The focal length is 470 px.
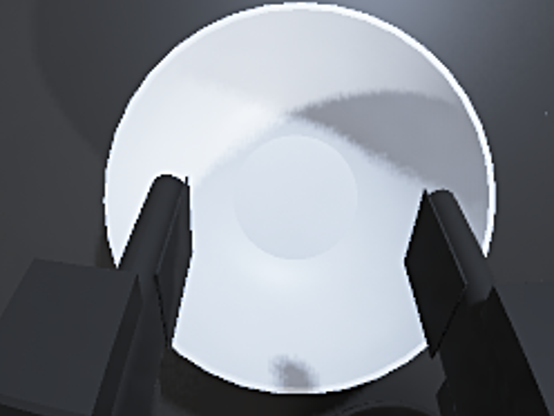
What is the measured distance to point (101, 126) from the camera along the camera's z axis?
9.82 inches

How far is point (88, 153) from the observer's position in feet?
0.819

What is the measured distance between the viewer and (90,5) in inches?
9.70

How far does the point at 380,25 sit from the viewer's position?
186 mm

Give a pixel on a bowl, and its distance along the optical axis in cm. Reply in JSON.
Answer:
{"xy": [300, 188], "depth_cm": 25.0}

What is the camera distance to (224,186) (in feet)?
0.812

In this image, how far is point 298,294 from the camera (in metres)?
0.245

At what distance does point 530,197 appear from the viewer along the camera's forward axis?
259 millimetres
